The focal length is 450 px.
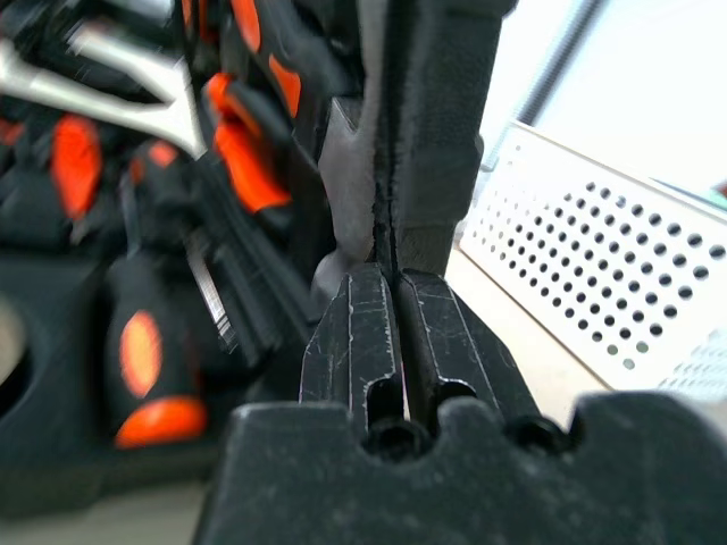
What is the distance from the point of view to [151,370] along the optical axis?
139 mm

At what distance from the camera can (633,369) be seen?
29.1 centimetres

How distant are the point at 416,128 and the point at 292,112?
6.6cm

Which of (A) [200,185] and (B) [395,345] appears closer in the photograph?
(B) [395,345]

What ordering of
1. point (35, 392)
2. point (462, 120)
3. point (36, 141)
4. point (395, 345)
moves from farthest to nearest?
1. point (36, 141)
2. point (35, 392)
3. point (462, 120)
4. point (395, 345)

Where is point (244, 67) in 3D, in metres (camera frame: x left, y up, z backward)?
(0.046, 0.084, -0.184)

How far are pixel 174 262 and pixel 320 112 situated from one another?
0.097 metres

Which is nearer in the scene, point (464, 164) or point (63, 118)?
point (464, 164)

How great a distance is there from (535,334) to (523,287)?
0.040 meters

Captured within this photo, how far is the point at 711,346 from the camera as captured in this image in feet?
0.934

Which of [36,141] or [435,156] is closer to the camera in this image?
[435,156]

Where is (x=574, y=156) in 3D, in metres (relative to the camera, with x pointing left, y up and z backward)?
(-0.173, 0.091, -0.354)

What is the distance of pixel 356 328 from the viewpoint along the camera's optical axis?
0.071 meters

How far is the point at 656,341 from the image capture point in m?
0.283

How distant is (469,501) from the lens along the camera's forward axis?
4.0cm

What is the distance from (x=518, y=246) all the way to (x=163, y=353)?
1.031 feet

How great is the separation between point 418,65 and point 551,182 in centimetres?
31.6

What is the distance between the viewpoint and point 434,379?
62 mm

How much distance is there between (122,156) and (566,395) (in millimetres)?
312

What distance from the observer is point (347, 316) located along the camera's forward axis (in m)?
0.076

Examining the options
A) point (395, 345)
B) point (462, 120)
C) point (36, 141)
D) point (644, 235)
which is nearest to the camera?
point (395, 345)

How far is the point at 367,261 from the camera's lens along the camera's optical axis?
4.55 inches

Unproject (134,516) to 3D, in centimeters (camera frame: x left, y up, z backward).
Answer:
(6.1, -6.8, -12.3)
